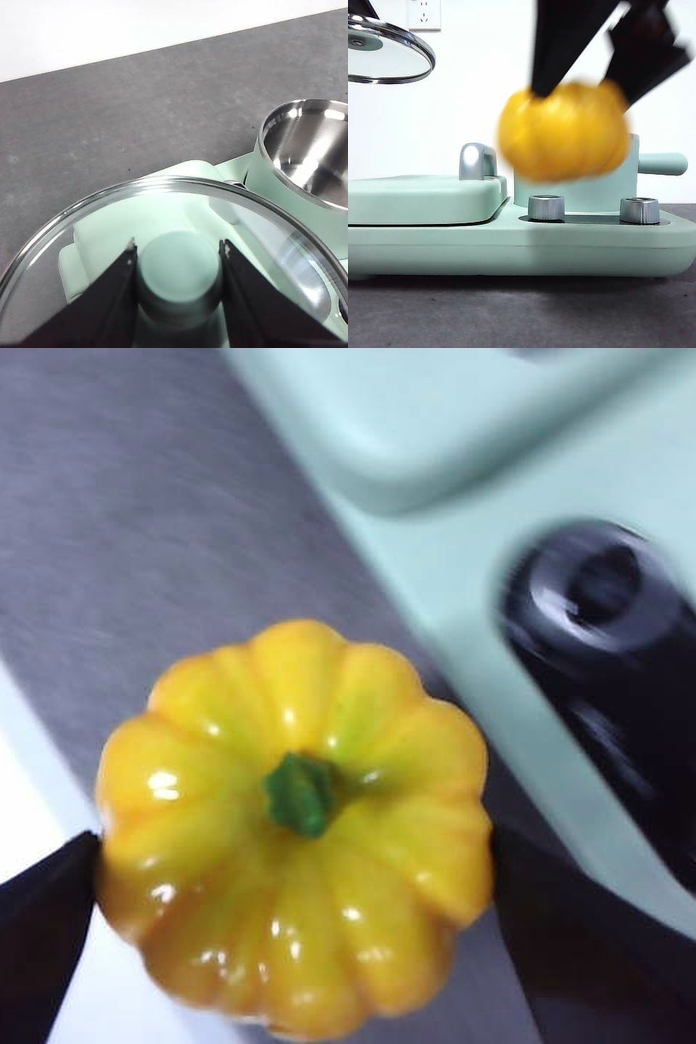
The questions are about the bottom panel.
1. Are my fingertips within 1 cm of the pumpkin @ (296, 820)?
1. Yes
2. No
2
